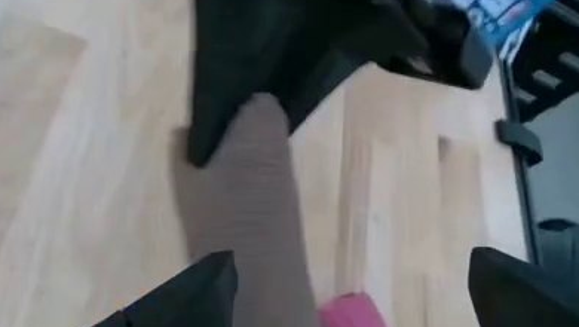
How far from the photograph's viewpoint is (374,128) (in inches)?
15.43

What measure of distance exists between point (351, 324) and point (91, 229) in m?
0.153

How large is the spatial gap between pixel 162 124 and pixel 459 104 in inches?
11.17

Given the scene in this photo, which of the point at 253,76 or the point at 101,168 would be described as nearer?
the point at 253,76

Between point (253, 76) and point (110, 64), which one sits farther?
point (110, 64)

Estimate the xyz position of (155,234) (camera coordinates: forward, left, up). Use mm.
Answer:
(279, 77, -41)

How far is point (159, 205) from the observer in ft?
0.940

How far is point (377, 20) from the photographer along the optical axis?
154mm

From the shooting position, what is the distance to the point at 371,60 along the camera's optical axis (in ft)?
0.534

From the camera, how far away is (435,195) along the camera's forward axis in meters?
0.388

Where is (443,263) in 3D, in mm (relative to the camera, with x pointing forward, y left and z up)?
(360, -118, -77)

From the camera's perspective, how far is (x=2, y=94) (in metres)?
0.277

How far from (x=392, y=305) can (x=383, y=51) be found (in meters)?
0.216

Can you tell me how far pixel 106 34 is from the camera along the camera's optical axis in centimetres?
32.3

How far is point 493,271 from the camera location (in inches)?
3.62

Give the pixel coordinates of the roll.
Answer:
(263, 235)
